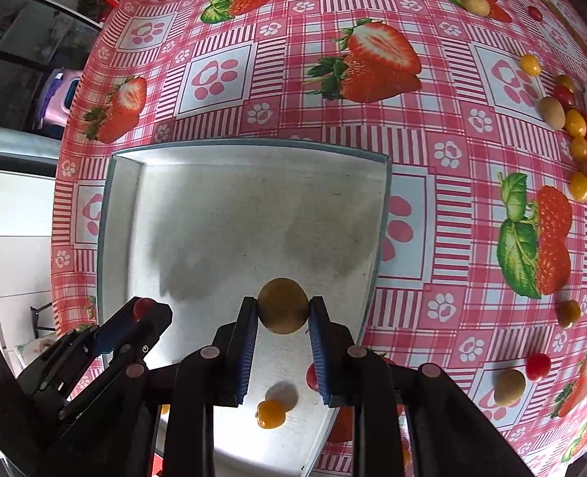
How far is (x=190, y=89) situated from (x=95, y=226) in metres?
0.167

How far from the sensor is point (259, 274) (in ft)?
0.511

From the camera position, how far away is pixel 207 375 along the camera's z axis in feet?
0.213

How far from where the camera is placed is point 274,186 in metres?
0.153

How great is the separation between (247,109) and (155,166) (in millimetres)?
92

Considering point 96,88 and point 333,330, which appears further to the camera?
point 96,88

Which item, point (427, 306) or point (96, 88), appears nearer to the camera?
point (427, 306)

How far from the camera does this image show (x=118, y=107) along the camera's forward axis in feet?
0.647

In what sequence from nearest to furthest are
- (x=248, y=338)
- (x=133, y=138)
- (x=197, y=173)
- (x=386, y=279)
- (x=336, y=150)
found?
1. (x=248, y=338)
2. (x=336, y=150)
3. (x=386, y=279)
4. (x=197, y=173)
5. (x=133, y=138)

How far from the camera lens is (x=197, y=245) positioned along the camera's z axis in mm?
169

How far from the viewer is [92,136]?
187 millimetres

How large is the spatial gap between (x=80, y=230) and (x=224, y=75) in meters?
0.208

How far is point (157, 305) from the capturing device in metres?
0.150

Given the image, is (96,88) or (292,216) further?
(96,88)

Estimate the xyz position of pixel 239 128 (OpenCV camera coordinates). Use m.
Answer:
(-0.038, -0.079, 0.165)

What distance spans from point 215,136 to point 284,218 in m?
0.085

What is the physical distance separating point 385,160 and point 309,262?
72 millimetres

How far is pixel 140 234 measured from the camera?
18.8 centimetres

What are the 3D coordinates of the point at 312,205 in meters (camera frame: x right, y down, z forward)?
(0.011, -0.019, 0.147)

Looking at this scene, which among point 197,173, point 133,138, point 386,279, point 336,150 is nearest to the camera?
point 336,150

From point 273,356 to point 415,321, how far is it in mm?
93

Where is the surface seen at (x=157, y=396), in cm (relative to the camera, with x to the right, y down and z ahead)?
(-4.4, 5.1, 6.0)

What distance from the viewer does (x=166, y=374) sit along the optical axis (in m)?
0.067
